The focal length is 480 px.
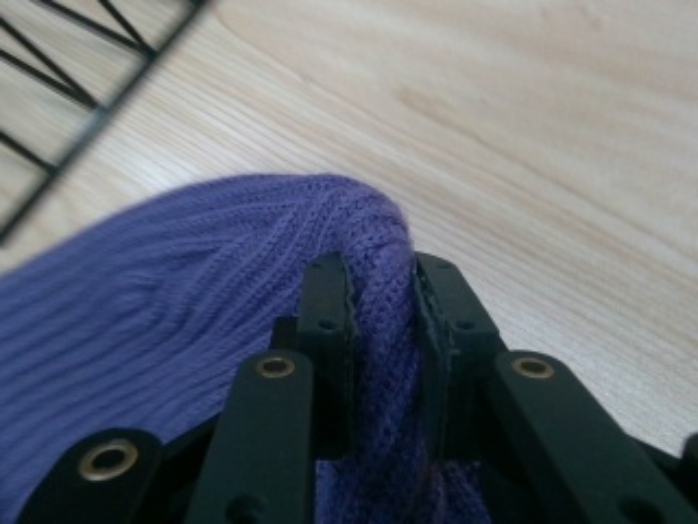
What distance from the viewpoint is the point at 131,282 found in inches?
5.94

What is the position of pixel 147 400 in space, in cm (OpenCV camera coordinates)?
(-5.7, 3.9, 13.2)

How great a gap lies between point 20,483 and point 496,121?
0.596 feet

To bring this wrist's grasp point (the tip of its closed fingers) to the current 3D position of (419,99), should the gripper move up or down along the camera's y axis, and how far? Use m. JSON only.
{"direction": "up", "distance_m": 0.065}

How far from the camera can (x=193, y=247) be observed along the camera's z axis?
0.491 feet

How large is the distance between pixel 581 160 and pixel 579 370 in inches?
2.65

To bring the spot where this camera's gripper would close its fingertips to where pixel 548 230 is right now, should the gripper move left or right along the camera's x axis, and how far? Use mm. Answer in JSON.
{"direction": "right", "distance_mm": 56}

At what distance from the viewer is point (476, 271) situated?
147 millimetres

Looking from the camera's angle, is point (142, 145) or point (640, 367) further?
point (142, 145)

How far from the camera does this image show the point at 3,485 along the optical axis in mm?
128

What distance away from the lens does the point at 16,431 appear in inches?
5.36

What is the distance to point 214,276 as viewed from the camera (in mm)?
143

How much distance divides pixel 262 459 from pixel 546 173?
0.445 feet

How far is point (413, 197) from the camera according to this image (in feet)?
0.519

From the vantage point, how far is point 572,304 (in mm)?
140

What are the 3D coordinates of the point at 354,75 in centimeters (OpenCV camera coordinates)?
(0.2, -7.0, 17.7)

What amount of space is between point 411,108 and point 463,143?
23 millimetres

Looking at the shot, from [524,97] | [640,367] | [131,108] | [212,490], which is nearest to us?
[212,490]

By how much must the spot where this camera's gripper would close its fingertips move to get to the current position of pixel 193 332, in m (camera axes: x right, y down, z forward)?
(-0.053, 0.015, 0.029)

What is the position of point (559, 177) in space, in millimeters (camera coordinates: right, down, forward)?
(68, -27, 154)

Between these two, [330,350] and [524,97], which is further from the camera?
[524,97]

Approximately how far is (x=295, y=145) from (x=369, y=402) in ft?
0.358

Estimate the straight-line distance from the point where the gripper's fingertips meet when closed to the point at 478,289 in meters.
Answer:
0.047

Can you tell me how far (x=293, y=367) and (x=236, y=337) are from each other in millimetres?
72

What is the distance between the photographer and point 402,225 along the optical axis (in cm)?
12.7

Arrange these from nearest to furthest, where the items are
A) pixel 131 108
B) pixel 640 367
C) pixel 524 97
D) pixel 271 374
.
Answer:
pixel 271 374 < pixel 640 367 < pixel 524 97 < pixel 131 108

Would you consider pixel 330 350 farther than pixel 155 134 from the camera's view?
No
